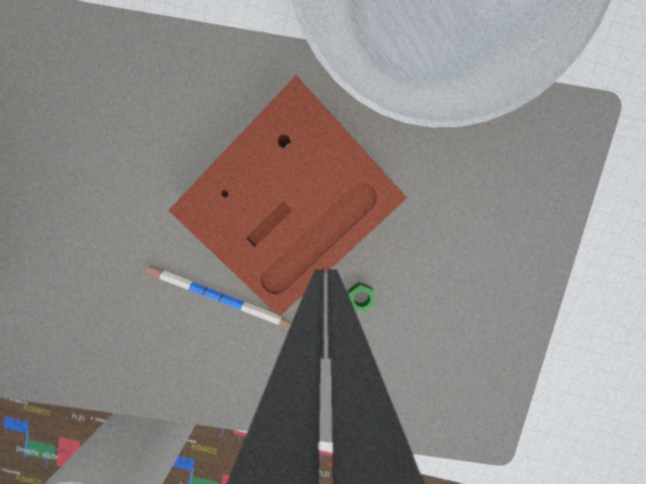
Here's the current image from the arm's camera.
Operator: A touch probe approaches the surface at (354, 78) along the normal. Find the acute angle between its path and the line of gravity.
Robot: 54°
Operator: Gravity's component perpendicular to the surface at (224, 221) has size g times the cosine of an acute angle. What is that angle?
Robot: 0°
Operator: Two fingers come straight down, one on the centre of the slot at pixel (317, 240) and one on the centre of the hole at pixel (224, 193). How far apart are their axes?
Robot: 6.6 centimetres
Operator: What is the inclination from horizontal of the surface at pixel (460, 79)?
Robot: 37°
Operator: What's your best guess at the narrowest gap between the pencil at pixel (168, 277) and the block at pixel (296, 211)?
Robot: 1.2 centimetres
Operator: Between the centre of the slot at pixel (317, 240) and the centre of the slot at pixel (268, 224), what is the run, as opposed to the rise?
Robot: 3.3 centimetres
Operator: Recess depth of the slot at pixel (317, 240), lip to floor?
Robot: 0.5 centimetres
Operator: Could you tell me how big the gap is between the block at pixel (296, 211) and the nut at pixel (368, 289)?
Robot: 2.8 centimetres
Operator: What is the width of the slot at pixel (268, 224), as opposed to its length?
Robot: 0.8 centimetres
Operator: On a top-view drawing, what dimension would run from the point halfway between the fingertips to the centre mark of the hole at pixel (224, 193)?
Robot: 7.0 centimetres
